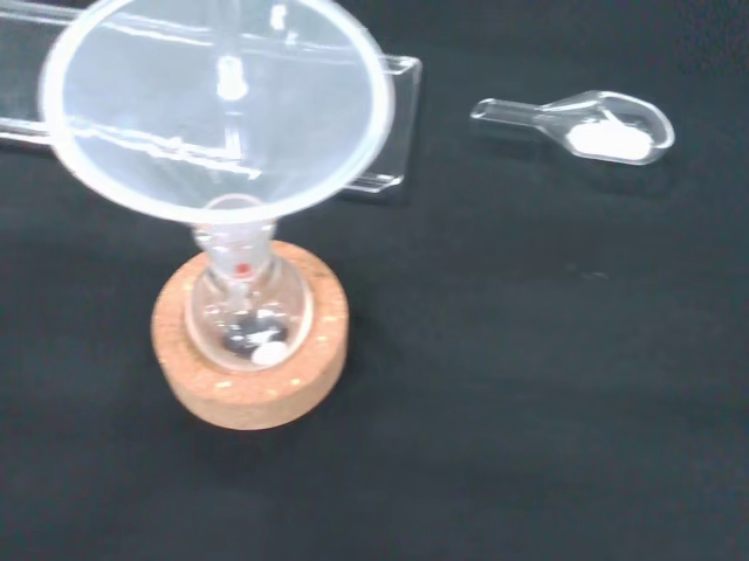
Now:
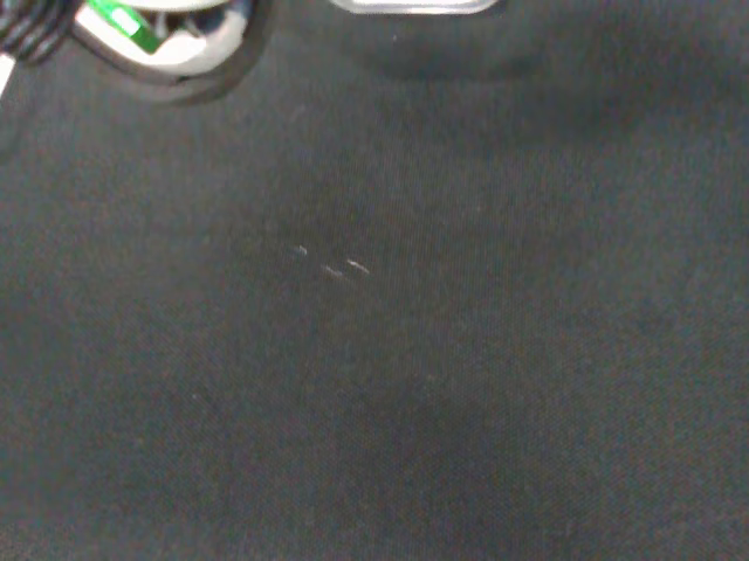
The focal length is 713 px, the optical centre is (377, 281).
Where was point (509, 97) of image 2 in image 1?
[663, 203]
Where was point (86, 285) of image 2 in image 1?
[465, 267]
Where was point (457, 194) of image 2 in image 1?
[646, 245]
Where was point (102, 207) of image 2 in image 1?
[464, 231]
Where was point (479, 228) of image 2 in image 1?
[659, 261]
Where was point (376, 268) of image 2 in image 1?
[613, 273]
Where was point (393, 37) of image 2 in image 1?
[600, 167]
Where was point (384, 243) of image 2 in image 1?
[614, 263]
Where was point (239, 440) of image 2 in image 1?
[562, 342]
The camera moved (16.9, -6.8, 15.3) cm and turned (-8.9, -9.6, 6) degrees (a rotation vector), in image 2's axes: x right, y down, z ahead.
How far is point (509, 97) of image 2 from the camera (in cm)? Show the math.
Same point in image 1: (663, 203)
Lens distortion: small
Without the rotation = (663, 203) rotated by (8.9, 9.6, -6) degrees = (809, 35)
Disparity in x = 809 - 509 = 300 px
Pixels from centre = 809 - 377 = 432 px
Depth = (focal length * move right - pixels from centre * move ahead) / disparity = (713 * 16.9 - 432 * 15.3) / 300 = (12049.7 - 6609.6) / 300 = 5440.1 / 300 = 18.1 cm
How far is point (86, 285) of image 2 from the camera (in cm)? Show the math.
Same point in image 1: (465, 267)
Lens distortion: small
Without the rotation = (465, 267) rotated by (8.9, 9.6, -6) degrees = (585, 136)
Disparity in x = 585 - 86 = 499 px
Pixels from centre = 585 - 377 = 208 px
Depth = (focal length * move right - pixels from centre * move ahead) / disparity = (713 * 16.9 - 208 * 15.3) / 499 = (12049.7 - 3182.4) / 499 = 8867.3 / 499 = 17.8 cm
